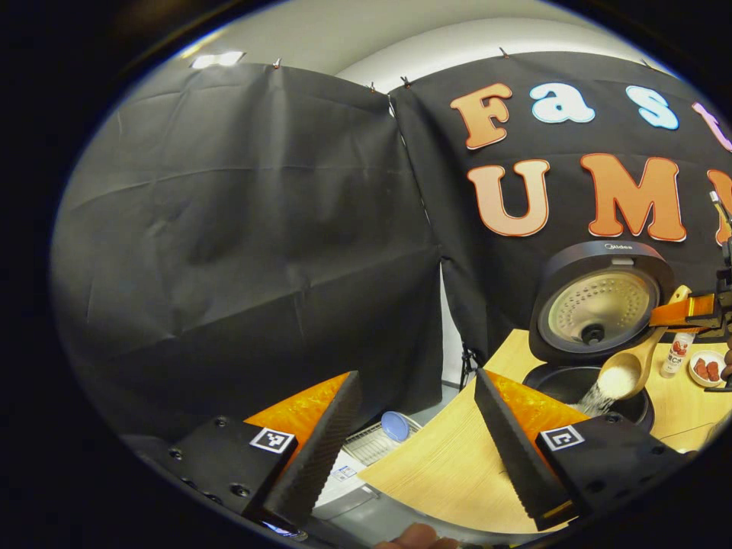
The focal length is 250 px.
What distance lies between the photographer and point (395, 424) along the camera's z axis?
43.52 inches

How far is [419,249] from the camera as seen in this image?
37.65 inches

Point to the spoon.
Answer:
[629,366]

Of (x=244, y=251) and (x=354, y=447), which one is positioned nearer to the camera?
(x=244, y=251)

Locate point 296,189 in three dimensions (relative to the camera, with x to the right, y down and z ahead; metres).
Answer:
(-0.201, -0.265, 0.626)

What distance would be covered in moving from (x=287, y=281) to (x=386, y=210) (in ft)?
1.59

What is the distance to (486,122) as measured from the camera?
683mm

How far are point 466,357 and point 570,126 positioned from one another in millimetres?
1274

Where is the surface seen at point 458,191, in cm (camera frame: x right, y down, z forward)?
(37.5, -40.3, 91.3)

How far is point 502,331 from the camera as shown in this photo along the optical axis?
97.8cm

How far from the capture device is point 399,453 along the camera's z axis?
1.215 feet

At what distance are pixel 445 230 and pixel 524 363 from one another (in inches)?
27.22

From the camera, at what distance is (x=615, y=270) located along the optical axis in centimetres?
17.4

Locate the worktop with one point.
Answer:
(449, 465)

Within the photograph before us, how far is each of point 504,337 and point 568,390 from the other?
0.75m

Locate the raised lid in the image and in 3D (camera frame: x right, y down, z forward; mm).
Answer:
(598, 301), at (322, 44, 223)

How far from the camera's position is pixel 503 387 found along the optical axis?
0.10 m

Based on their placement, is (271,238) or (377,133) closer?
(271,238)

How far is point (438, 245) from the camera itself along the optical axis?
41.01 inches

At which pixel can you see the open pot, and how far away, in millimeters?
(587, 385), 264 millimeters

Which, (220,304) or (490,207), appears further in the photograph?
(490,207)
